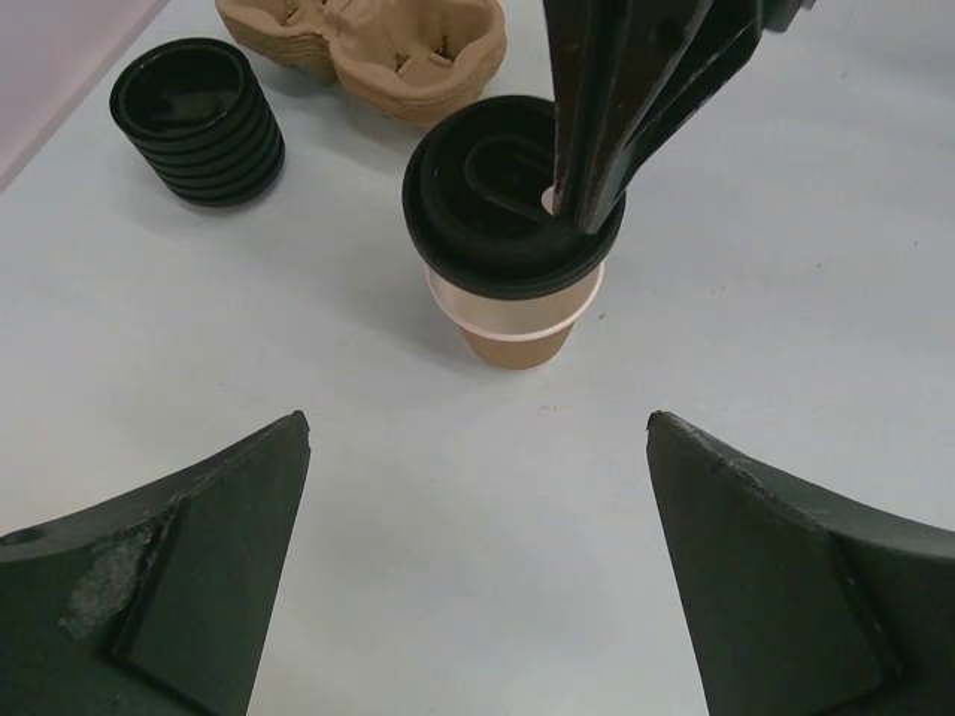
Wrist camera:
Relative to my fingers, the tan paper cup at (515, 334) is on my right.
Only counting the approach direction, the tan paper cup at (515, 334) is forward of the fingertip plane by 10.5 cm.
